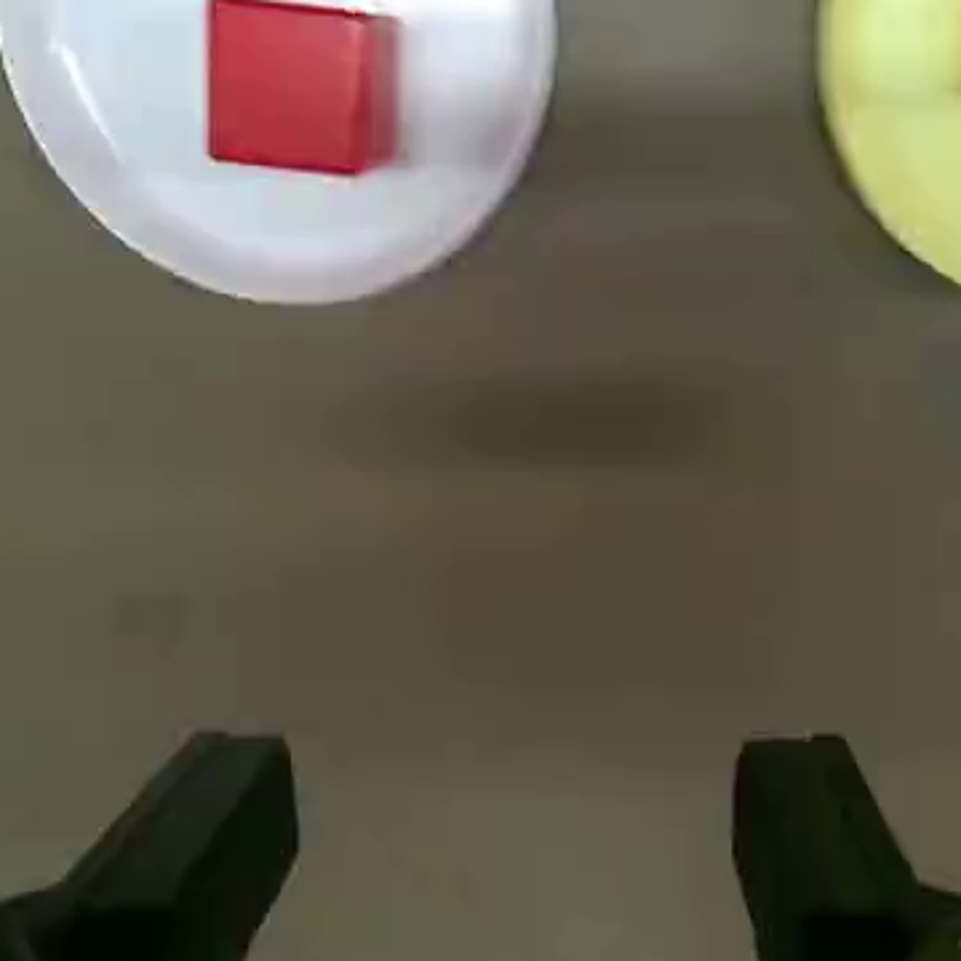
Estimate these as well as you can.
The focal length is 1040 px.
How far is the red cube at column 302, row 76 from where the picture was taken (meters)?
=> 0.306 meters
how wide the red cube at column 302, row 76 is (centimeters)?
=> 5.7 centimeters
